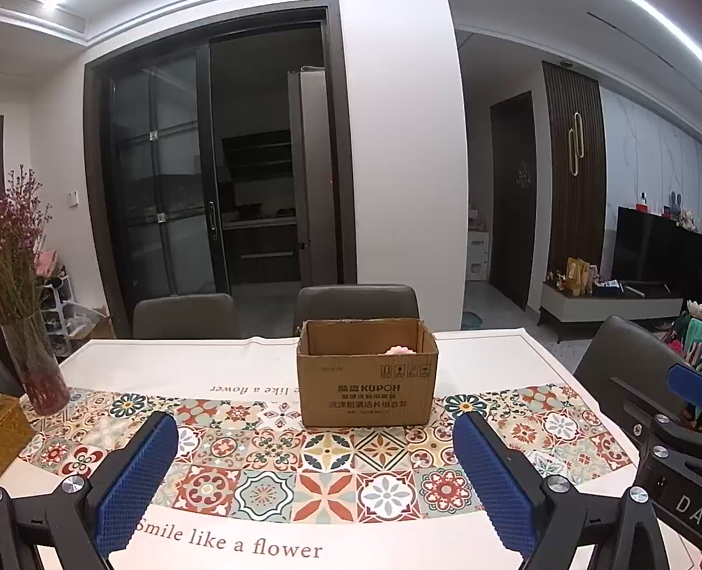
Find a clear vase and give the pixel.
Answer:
[35,368]

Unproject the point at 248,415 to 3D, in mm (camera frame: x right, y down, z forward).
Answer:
(-194, 249, 582)

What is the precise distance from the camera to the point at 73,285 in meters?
1.623

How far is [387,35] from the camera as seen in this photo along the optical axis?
4.381 ft

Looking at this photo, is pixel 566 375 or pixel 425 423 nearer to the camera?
pixel 425 423

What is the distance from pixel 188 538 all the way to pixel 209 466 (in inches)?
5.66

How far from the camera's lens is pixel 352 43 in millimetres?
1349

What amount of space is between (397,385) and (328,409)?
124 mm

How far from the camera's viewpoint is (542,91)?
212.4 cm

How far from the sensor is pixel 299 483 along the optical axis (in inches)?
16.79

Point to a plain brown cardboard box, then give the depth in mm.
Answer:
[367,387], 523 mm

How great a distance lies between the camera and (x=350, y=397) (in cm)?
52.9

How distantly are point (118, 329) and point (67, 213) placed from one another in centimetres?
84.0

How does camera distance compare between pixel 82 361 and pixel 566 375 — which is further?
pixel 82 361

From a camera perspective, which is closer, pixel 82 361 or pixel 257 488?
pixel 257 488

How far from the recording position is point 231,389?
0.664 meters

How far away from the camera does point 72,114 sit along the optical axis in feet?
4.279

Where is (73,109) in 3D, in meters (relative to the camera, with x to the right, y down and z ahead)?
(-1.622, -1.153, 1.294)

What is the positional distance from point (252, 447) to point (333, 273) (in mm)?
1396
